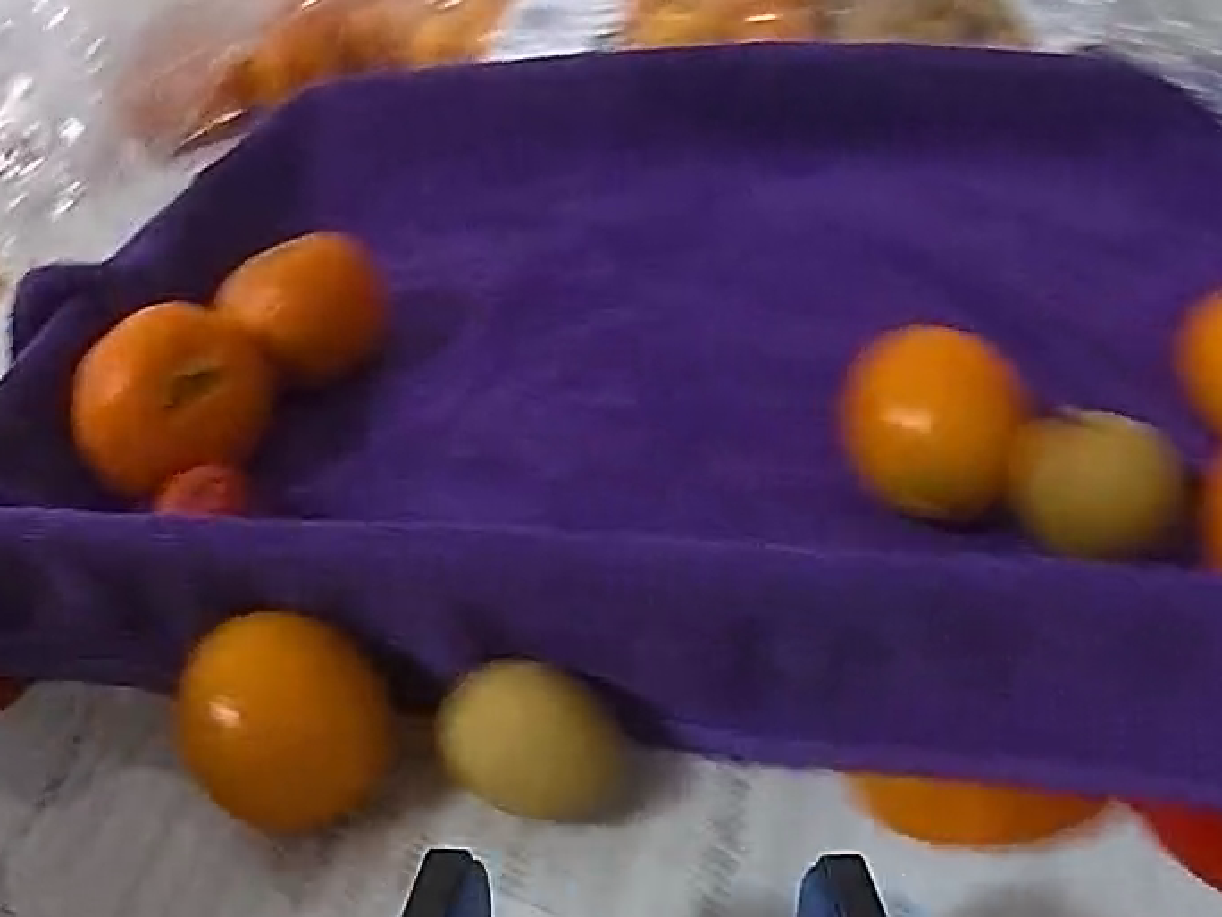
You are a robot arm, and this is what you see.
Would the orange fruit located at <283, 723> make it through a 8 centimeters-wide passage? yep
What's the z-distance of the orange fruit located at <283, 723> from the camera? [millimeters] 156 millimeters
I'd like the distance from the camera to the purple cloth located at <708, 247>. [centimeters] 27.0 centimeters
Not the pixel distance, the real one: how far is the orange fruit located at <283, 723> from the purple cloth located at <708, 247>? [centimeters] 17.2 centimeters
